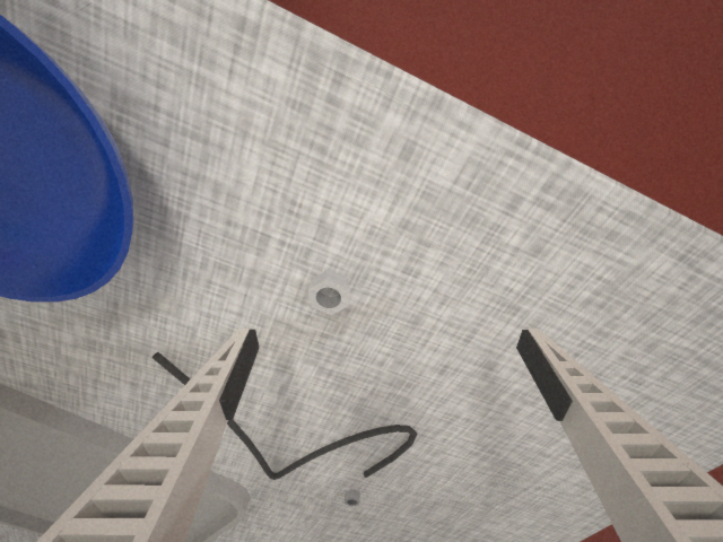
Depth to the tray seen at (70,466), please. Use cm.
Around 27.5 centimetres.

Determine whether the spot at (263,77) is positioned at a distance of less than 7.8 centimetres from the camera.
no

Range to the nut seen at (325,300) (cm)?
Its depth is about 17.6 centimetres.

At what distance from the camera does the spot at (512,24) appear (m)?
Depth: 0.636 metres.

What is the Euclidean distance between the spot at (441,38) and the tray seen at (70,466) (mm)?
Somewhere around 824 millimetres.

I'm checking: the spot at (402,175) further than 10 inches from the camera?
no

